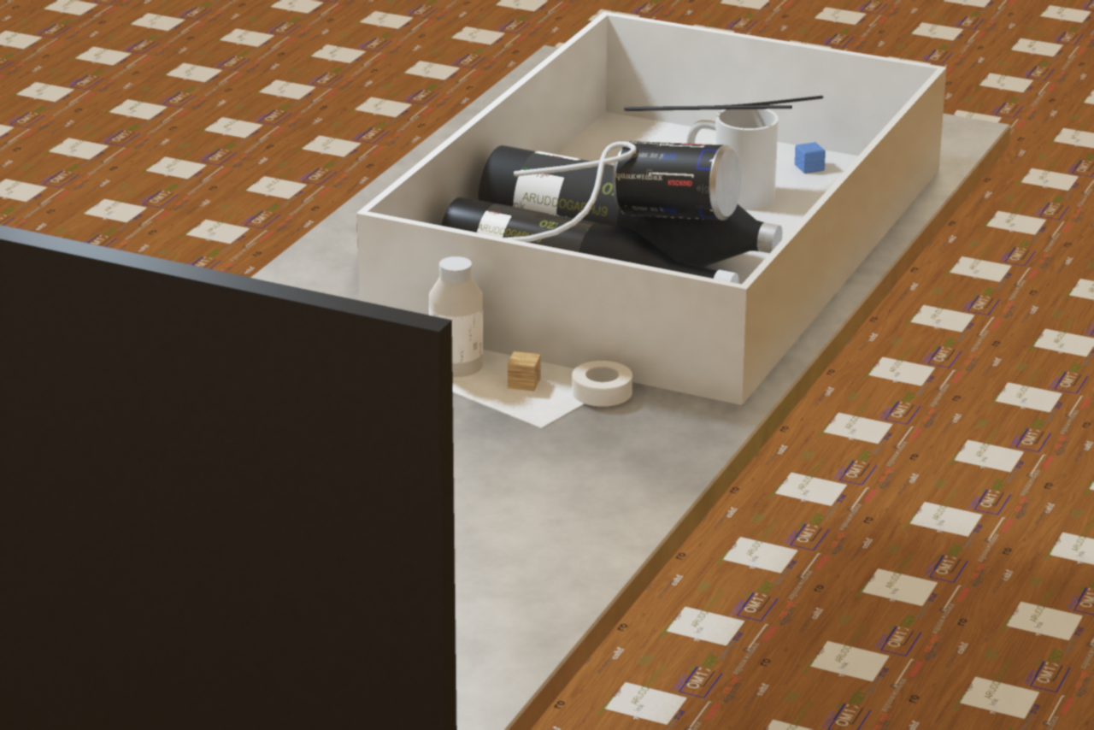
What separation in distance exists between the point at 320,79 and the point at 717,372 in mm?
2928

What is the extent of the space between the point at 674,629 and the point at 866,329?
935mm

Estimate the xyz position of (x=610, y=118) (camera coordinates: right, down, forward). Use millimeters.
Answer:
(72, -279, 3419)

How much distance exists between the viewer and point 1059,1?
6.014 meters

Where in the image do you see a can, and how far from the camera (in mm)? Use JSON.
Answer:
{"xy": [678, 180], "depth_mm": 2945}

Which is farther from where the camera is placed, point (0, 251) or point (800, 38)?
point (800, 38)

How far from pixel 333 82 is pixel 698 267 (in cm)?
275.8

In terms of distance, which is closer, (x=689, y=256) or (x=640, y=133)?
(x=689, y=256)

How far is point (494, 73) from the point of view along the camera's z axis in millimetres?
5659

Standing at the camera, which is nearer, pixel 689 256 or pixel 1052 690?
pixel 689 256

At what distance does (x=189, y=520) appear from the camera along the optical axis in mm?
2214

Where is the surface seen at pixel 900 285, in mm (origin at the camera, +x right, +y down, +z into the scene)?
(568, -128, 4857)

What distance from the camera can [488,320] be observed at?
289.3 centimetres

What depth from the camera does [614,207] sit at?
9.988 feet

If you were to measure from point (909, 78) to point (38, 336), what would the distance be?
1.337 meters

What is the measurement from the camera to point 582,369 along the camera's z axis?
9.292 feet

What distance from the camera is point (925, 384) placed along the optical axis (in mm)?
4553

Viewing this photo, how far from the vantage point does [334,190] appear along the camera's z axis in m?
5.182
